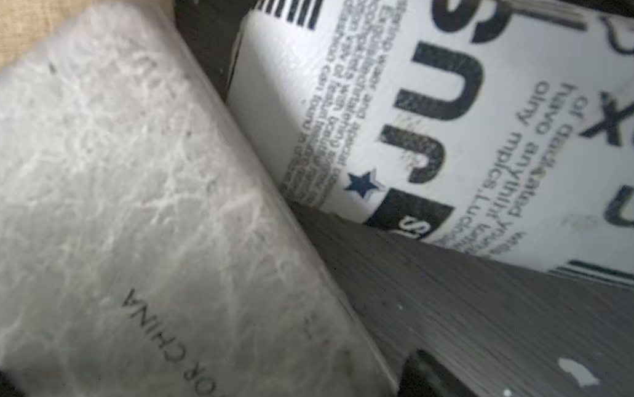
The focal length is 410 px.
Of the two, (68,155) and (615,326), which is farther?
(615,326)

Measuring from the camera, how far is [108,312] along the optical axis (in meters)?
0.07

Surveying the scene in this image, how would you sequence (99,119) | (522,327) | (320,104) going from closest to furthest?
1. (99,119)
2. (320,104)
3. (522,327)

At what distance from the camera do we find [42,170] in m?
0.06

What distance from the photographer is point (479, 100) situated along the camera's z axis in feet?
0.31

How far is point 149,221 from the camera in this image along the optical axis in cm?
7.2

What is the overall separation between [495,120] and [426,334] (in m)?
0.08

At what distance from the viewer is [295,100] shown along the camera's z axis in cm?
9.2

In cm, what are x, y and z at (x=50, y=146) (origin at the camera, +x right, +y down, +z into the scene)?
(-4.6, -0.8, 6.3)

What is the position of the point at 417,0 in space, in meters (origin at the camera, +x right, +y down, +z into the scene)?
(0.020, -0.038, 0.086)

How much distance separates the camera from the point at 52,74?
0.06 metres

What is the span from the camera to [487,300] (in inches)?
6.17

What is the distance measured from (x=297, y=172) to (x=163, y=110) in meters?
0.04

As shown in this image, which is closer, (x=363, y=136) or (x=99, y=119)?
(x=99, y=119)

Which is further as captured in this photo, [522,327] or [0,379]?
[522,327]

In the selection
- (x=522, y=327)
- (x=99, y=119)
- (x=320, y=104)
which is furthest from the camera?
(x=522, y=327)

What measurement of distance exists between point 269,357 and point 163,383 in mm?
21

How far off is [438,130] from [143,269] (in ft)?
0.22

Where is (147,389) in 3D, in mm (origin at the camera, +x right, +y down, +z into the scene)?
(-34, 35, 83)

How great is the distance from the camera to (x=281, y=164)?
0.10m

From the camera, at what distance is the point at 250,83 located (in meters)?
0.09

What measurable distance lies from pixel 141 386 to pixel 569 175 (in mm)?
95
